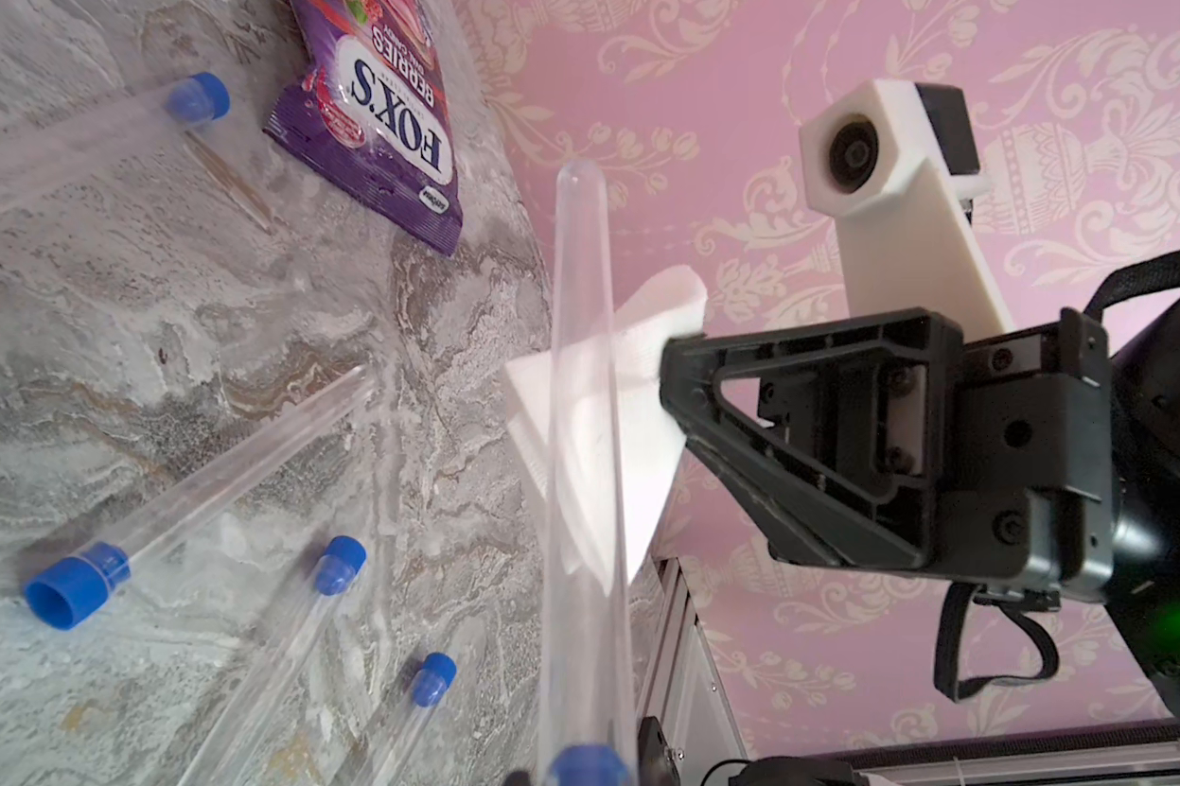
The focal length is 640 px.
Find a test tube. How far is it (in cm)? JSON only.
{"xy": [82, 578], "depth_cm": 16.8}
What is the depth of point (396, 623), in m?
0.289
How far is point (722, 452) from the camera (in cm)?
16.0
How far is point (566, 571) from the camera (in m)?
0.107
